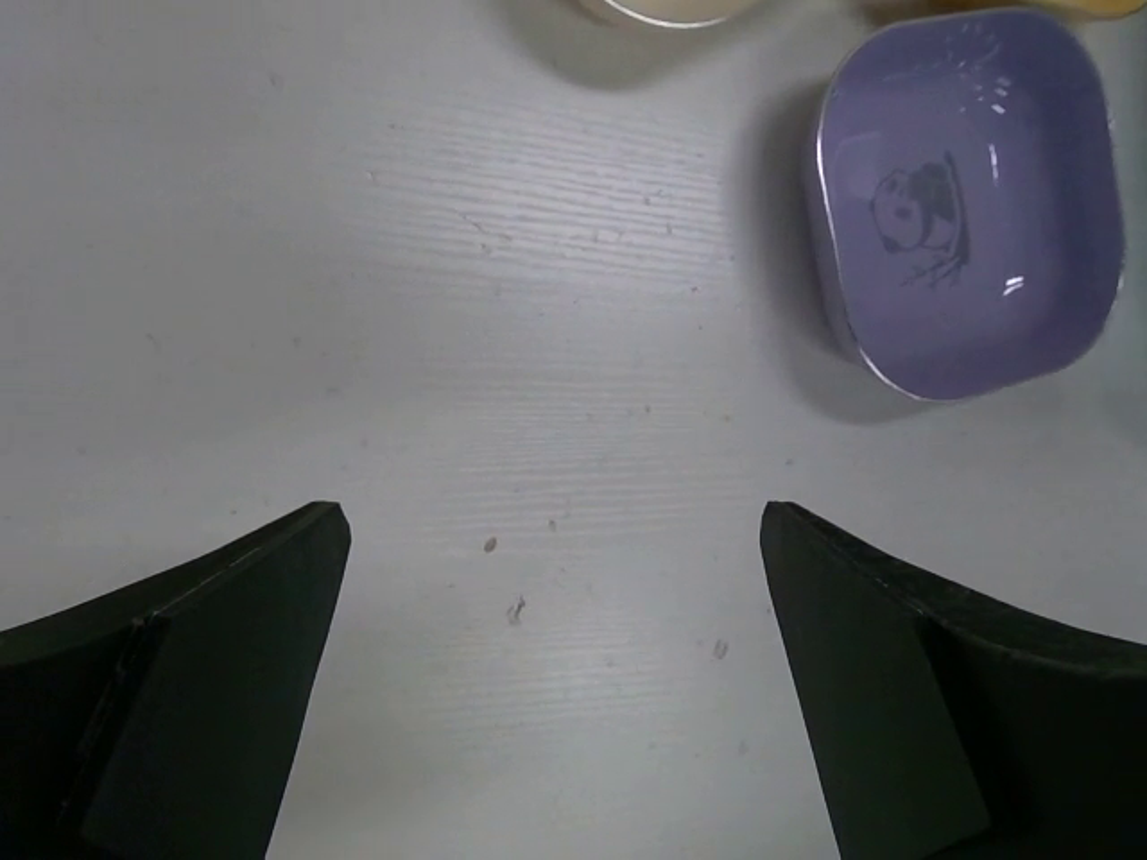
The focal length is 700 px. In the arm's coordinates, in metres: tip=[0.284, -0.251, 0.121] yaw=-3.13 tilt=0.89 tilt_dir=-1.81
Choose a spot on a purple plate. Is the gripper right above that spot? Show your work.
Purple plate: pixel (965, 196)
Where the gripper would land: (474, 473)
Offset right in the image ~ 0.216 m
Offset up in the image ~ 0.116 m
Image right, in the arm's axes = (cos(yaw), sin(yaw)) = (cos(-3.13), sin(-3.13)) = (-1.000, -0.012)
Image up, in the arm's axes = (-sin(yaw), cos(yaw)) = (0.012, -1.000)
Move = offset right * image right + offset up * image up = 0.216 * (-1.000, -0.012) + 0.116 * (0.012, -1.000) = (-0.215, -0.119) m
Goal = tip + move = (0.284, -0.251) + (-0.215, -0.119) = (0.069, -0.370) m
Distance to move = sqrt((-0.215)**2 + (-0.119)**2) = 0.246 m
Lined up (within 0.02 m)? 0.246 >= 0.02, so no
